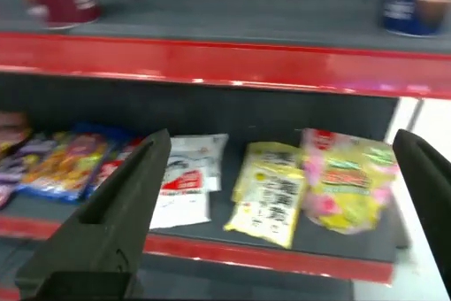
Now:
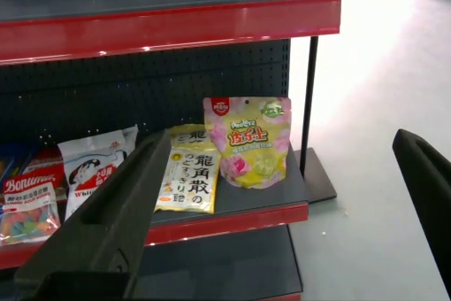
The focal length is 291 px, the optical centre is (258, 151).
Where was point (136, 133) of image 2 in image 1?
[225, 141]
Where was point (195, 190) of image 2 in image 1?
[274, 218]
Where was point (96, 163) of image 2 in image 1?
[185, 165]
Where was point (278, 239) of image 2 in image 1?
[338, 281]
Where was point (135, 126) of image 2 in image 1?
[227, 134]
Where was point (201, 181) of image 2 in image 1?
[282, 209]
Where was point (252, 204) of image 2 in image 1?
[331, 250]
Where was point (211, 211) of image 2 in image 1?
[288, 245]
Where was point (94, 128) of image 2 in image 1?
[189, 127]
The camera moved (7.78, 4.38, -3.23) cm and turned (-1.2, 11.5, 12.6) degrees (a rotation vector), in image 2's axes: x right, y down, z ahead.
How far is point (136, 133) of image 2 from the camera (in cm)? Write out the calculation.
Match in image 1: (225, 141)
Lens distortion: small
Corrected for the turn = (225, 141) rotated by (1.2, -11.5, -12.6) degrees = (162, 149)
Disparity in x = 162 - 136 = 26 px
Pixels from centre = 162 - 258 = -96 px
Depth = (focal length · move right - pixels from centre · move ahead) / disparity = (291 · 7.78 - (-96) · (-3.23)) / 26 = (2263.98 - 310.08) / 26 = 1953.9 / 26 = 75.2 cm
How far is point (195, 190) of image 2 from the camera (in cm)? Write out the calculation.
Match in image 1: (274, 218)
Lens distortion: small
Corrected for the turn = (274, 218) rotated by (1.2, -11.5, -12.6) degrees = (229, 213)
Disparity in x = 229 - 195 = 34 px
Pixels from centre = 229 - 258 = -29 px
Depth = (focal length · move right - pixels from centre · move ahead) / disparity = (291 · 7.78 - (-29) · (-3.23)) / 34 = (2263.98 - 93.67) / 34 = 2170.31 / 34 = 63.8 cm
